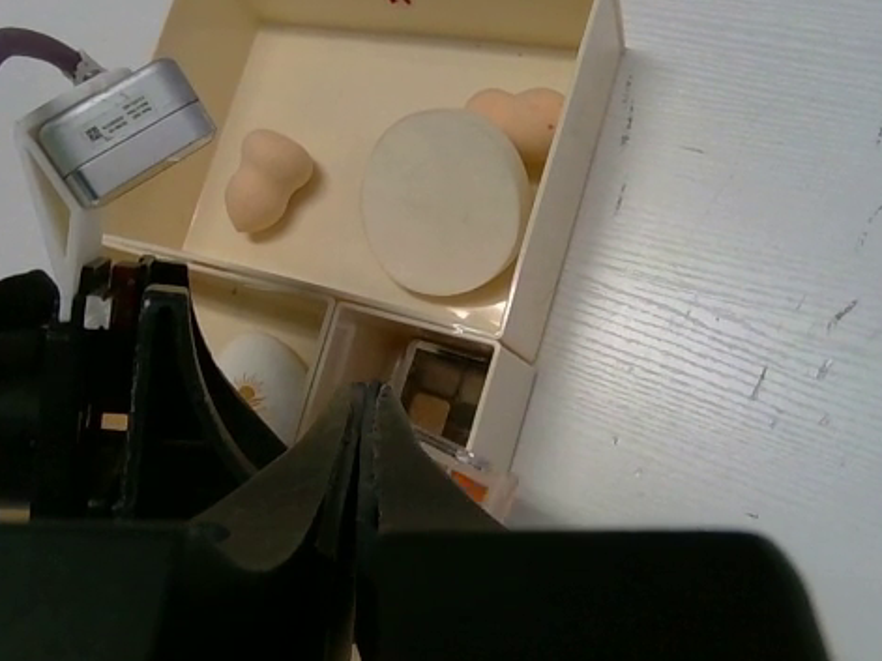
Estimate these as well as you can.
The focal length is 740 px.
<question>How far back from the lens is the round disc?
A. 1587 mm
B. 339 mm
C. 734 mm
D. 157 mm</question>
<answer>B. 339 mm</answer>
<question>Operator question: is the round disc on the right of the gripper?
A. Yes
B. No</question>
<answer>A. Yes</answer>
